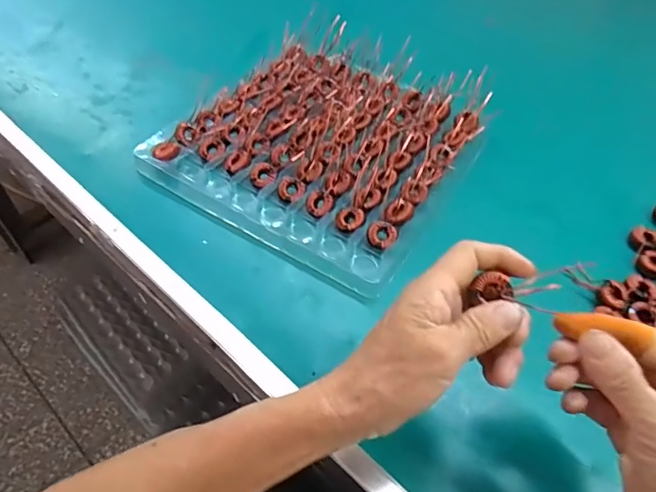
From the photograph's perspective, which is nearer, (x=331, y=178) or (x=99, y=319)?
(x=331, y=178)

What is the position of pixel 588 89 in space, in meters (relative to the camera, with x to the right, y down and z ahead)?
(0.435, -0.262, 0.823)

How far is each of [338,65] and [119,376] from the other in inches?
23.73

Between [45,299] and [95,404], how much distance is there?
1.051ft

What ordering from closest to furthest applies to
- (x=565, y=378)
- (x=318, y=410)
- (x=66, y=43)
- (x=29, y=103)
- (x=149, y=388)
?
(x=318, y=410)
(x=565, y=378)
(x=29, y=103)
(x=66, y=43)
(x=149, y=388)

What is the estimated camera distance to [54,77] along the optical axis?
1.964 ft

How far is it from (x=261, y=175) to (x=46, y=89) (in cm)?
30.8

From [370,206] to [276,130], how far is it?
141 mm

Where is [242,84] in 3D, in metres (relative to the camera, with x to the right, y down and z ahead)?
(-0.099, -0.186, 0.562)

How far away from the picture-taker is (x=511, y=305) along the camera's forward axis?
0.281 meters

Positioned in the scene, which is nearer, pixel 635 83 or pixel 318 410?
pixel 318 410

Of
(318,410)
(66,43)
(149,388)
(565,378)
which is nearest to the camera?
(318,410)

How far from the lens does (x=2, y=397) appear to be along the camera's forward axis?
3.449ft

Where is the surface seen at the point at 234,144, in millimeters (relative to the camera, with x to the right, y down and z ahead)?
(-99, -106, 512)

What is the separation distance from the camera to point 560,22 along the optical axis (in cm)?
84.0

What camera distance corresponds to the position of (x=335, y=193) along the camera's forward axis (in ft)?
1.567

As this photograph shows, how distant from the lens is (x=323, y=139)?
51.9 cm

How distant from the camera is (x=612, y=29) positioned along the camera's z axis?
2.749 feet

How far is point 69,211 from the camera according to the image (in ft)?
1.545

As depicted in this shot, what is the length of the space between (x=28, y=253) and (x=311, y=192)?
3.464 feet

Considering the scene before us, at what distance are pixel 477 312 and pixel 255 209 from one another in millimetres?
255

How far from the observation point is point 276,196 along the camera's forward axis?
0.476 metres

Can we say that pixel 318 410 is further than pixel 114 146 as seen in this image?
No
